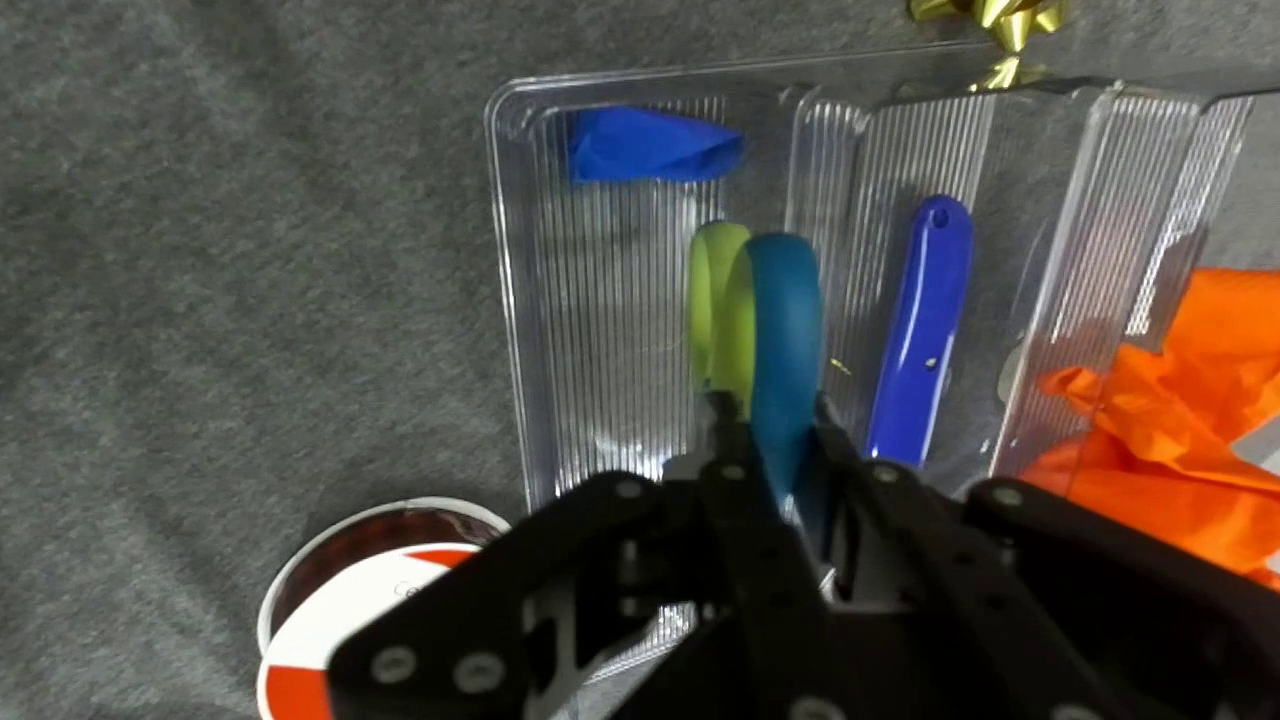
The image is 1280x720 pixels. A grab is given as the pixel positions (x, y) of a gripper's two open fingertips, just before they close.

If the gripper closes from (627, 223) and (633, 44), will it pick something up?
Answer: Yes

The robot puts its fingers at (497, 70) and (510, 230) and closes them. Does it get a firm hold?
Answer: No

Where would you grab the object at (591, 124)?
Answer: [[649, 60], [649, 209]]

